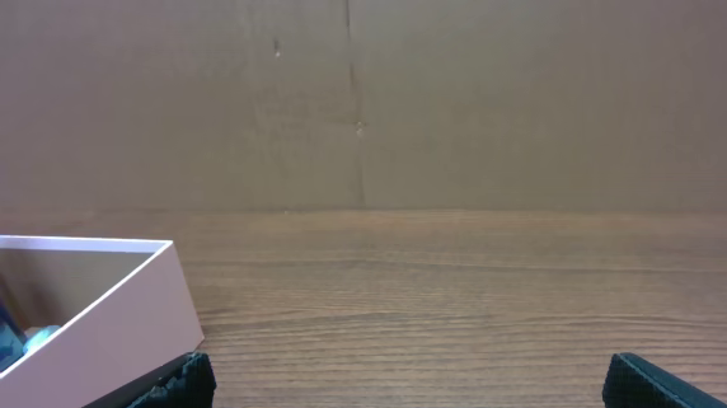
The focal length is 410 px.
How should I move, left or right, to get my gripper in line with the box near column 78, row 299?
Answer:
left
find the forward offset of the box from the fingertips along the gripper's pointing direction
(Unit: centimetres) Number only.
Answer:
24.7
